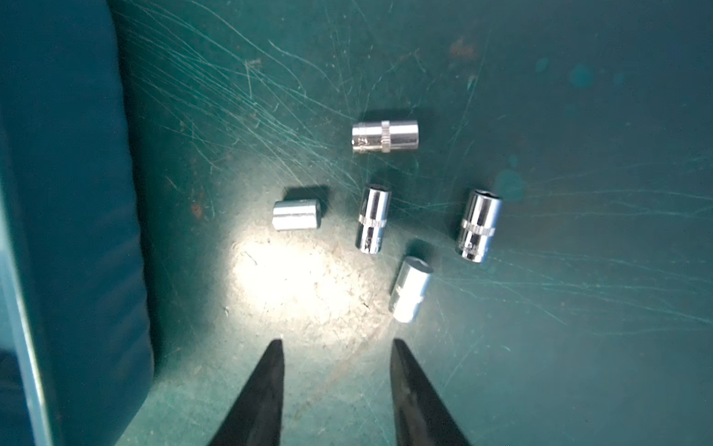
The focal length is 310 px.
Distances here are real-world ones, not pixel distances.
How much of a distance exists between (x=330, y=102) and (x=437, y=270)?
0.276 ft

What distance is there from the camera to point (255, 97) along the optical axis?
0.420ft

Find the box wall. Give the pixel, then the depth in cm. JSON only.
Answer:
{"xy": [46, 166], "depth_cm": 8.7}

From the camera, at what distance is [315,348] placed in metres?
0.161

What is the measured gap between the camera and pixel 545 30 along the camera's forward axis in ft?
0.387

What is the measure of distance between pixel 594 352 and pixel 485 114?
0.363 feet

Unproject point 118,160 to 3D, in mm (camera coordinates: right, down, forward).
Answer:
(-103, -25, 122)

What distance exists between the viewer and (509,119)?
127 mm

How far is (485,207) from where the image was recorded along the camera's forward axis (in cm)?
12.7

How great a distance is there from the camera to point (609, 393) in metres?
0.158

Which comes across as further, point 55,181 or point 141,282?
point 141,282

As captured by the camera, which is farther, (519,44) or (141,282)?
(141,282)

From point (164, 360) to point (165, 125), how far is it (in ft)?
0.390

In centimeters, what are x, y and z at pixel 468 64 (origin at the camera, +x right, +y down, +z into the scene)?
(4.4, -5.9, 12.2)

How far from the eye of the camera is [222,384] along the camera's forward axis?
0.170 metres

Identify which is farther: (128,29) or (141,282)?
(141,282)

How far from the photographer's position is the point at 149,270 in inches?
6.06

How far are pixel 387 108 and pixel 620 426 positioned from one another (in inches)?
6.78
